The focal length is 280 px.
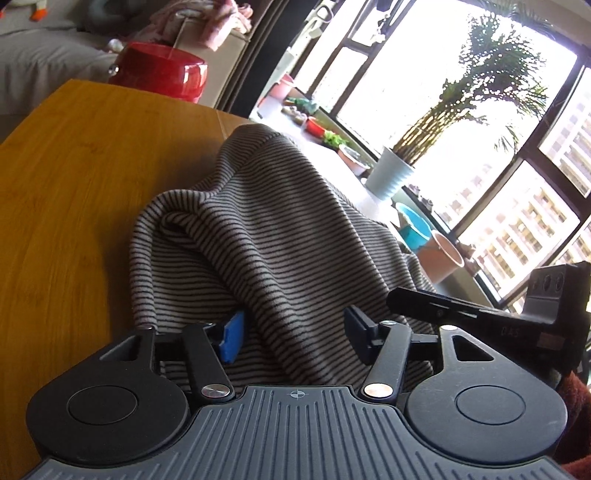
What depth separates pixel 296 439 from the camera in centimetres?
4.6

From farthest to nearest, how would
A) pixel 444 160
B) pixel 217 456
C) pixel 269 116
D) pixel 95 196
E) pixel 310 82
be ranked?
pixel 310 82 > pixel 269 116 > pixel 444 160 > pixel 95 196 > pixel 217 456

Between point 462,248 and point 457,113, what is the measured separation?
3.315ft

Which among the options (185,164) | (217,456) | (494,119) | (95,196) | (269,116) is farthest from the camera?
(269,116)

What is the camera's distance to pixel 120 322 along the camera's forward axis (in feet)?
0.399

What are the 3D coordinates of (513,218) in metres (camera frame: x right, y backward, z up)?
(1.580, -1.557, 0.187)

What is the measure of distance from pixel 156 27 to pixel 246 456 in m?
1.083

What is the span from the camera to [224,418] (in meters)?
0.051

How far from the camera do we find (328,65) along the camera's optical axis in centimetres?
307.6

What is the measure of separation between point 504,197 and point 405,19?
7.211 feet

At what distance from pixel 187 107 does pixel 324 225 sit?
1.036 feet

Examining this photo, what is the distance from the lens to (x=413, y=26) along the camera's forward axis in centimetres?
205.0

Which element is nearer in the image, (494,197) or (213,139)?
(213,139)

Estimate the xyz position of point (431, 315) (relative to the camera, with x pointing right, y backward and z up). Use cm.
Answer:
(8.8, -16.2, -4.7)

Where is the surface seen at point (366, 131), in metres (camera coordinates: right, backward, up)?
(0.733, -2.687, 1.185)

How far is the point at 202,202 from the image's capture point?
0.159 metres

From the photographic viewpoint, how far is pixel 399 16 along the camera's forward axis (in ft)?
6.901

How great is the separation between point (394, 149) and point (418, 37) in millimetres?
1469

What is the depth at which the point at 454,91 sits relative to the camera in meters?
1.591

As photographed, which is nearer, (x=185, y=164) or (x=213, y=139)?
(x=185, y=164)

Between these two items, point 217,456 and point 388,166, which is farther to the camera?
point 388,166

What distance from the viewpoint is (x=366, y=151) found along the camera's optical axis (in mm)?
2521

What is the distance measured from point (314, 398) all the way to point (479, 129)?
2.319m
